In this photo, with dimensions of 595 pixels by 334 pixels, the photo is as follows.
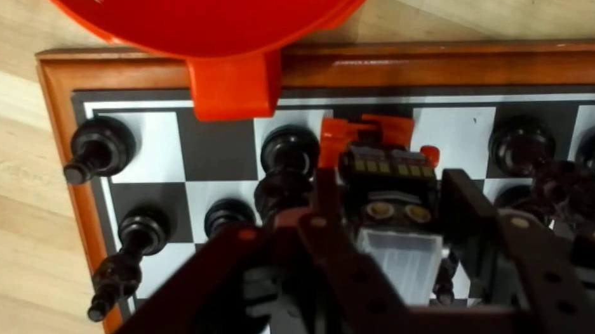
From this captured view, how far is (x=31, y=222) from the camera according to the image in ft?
0.972

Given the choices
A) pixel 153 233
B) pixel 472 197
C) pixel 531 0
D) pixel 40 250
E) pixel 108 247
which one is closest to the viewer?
pixel 472 197

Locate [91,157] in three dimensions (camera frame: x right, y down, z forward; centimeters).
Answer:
(-9.9, -0.5, 22.7)

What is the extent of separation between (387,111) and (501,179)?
0.233ft

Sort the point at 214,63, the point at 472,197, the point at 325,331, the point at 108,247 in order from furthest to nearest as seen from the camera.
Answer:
the point at 108,247, the point at 214,63, the point at 472,197, the point at 325,331

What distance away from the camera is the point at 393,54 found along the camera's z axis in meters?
0.221

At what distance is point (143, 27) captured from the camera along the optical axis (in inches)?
6.64

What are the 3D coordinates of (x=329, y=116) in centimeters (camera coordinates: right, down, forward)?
(1.6, -2.5, 23.1)

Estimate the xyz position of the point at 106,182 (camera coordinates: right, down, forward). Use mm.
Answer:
(-104, 8, 257)

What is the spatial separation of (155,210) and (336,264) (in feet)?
0.598

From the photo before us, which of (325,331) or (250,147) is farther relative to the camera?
(250,147)

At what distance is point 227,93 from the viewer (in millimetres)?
173

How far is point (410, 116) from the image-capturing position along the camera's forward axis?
0.750 ft

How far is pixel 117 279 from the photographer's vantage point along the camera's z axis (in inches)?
8.68

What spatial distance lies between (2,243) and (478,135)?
0.296m

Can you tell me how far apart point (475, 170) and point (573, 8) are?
91mm

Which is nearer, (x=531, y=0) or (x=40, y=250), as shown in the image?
(x=531, y=0)

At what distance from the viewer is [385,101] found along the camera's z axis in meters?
0.226

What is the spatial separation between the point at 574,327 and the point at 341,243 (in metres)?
0.051

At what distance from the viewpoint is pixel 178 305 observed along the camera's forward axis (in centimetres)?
9.6

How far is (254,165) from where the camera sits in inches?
9.68

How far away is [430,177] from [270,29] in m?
0.079

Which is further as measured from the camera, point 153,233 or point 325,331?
point 153,233
